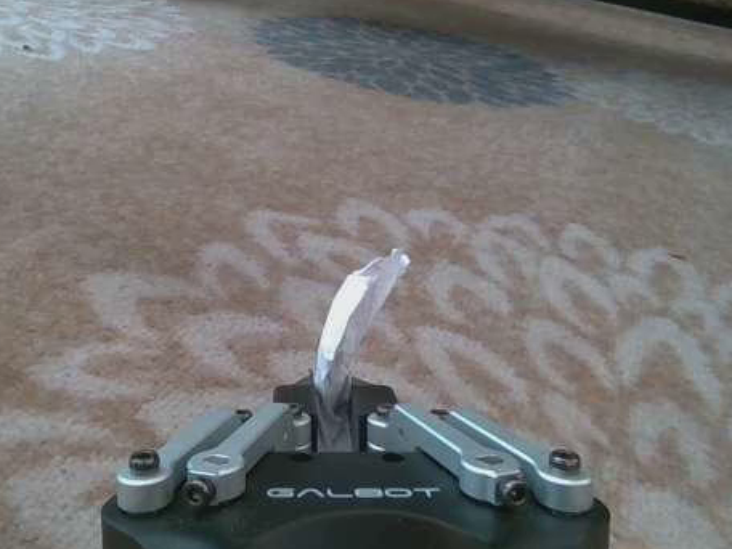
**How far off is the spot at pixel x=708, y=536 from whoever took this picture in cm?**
21.1

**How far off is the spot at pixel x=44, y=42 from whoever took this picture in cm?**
53.4

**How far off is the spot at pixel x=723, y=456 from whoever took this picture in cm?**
24.5

